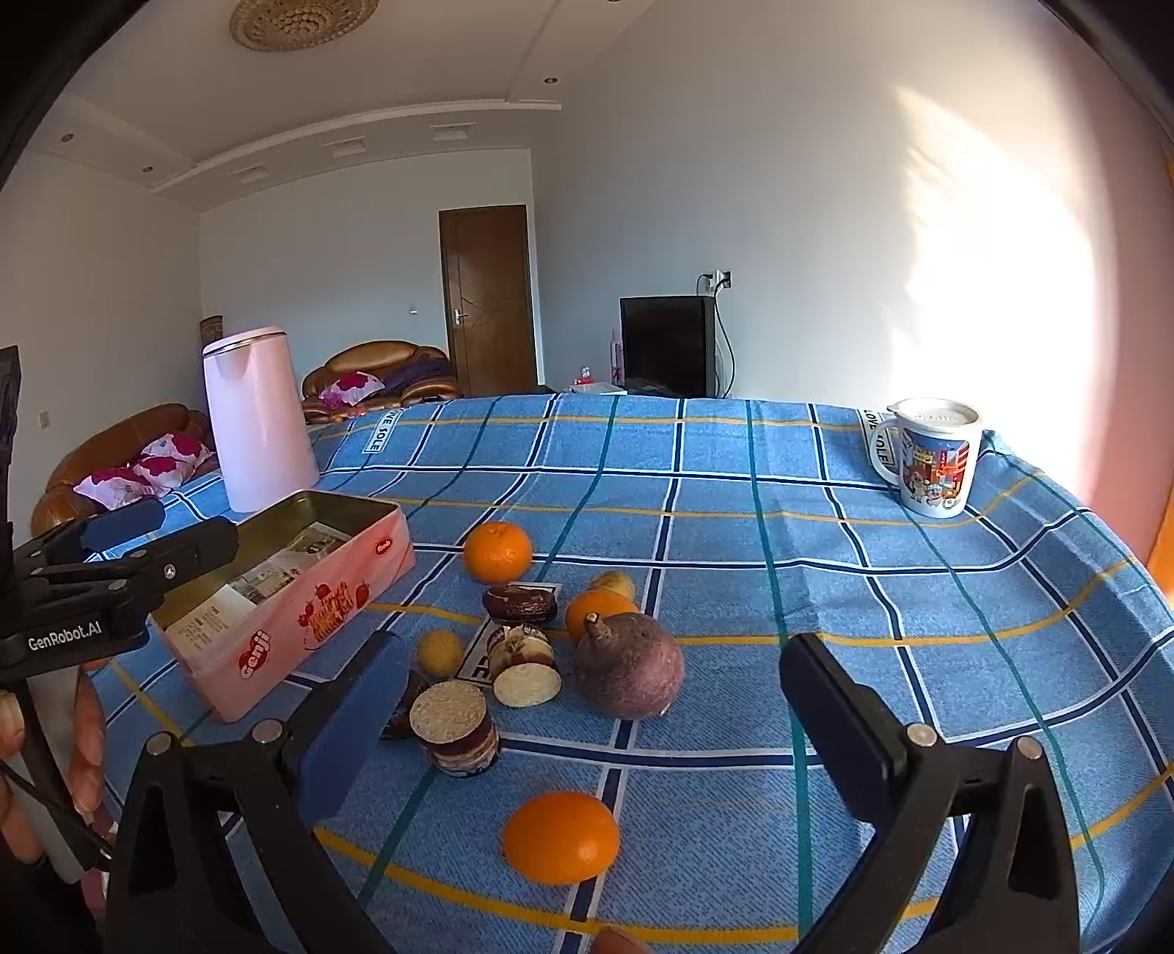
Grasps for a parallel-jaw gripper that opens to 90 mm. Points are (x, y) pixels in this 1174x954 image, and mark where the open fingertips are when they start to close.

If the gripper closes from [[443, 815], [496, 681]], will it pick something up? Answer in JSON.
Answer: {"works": false, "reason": "blocked"}

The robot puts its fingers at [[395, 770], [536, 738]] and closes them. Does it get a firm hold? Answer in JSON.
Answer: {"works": true}

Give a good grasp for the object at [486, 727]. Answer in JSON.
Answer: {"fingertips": [[410, 754], [511, 724]]}

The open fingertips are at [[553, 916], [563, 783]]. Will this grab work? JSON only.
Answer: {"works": true}

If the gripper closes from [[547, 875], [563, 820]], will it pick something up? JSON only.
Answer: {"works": false, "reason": "too_narrow"}

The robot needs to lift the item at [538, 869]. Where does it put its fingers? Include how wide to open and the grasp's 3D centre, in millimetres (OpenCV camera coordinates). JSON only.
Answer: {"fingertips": [[480, 863], [645, 826]], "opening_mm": 62, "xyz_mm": [-10, 123, 127]}

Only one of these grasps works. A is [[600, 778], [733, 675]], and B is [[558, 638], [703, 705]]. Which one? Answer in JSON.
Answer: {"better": "B", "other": "slips"}

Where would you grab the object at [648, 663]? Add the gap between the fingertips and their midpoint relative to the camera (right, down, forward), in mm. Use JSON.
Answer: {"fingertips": [[551, 669], [707, 666]], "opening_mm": 69, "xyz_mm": [16, 72, 188]}

